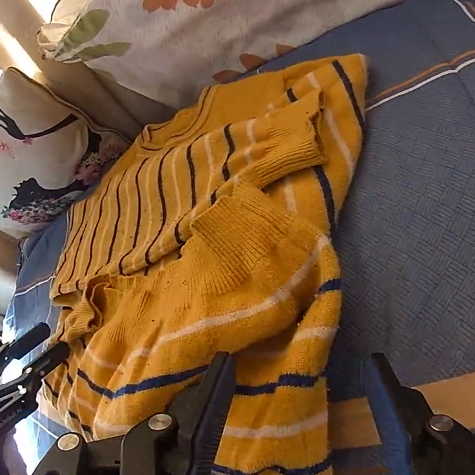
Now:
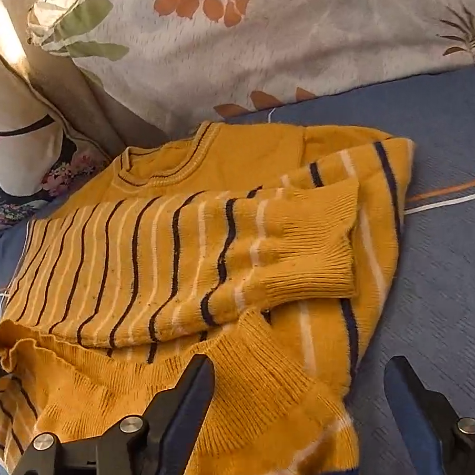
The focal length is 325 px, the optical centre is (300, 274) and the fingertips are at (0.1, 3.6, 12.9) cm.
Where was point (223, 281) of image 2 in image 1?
[227, 180]
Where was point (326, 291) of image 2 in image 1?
[300, 161]
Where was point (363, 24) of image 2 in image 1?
out of view
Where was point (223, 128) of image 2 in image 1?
[220, 88]
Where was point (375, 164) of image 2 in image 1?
[334, 76]
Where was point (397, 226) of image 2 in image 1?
[358, 116]
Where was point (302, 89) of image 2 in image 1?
[280, 45]
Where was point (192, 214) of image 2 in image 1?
[200, 144]
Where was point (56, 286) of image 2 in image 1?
[98, 242]
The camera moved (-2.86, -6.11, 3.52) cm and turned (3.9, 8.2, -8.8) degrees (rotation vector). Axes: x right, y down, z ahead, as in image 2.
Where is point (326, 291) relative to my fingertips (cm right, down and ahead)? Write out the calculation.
In image 1: (300, 161)
Lens distortion: small
Without the rotation = (300, 161) rotated by (-3.9, -8.2, 8.8) degrees = (269, 182)
Parallax in y = 182 - 291 = -109 px
Pixels from centre = 182 - 274 = -92 px
Depth = (focal length · move down - pixels from centre · move ahead) / parallax = (325 · (-6.11) - (-92) · 3.52) / (-109) = (-1985.75 - (-323.84)) / (-109) = -1661.91 / (-109) = 15.2 cm
Right of the camera = (x - centre x) · depth / focal length = (326 - 300) · 15.2 / 325 = 1.2 cm
Down from the camera = (y - centre y) · depth / focal length = (291 - 274) · 15.2 / 325 = 0.8 cm
From the fingertips = (right, down, depth) - fingertips = (1.2, 0.8, 15.2) - (0.1, 3.6, 12.9) = (1.1, -2.8, 2.3) cm
Would closing now pinch that exact spot? no
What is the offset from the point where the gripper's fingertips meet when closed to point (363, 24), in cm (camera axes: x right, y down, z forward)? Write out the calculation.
In image 1: out of view, so can't triangulate
Estimated depth ≈ 19.7 cm
Right of the camera ≈ 5.0 cm
Down from the camera ≈ -19.8 cm
From the fingertips = (right, down, depth) - fingertips = (5.0, -19.8, 19.7) - (0.1, 3.6, 12.9) = (4.9, -23.4, 6.8) cm
Would closing now pinch that exact spot? no
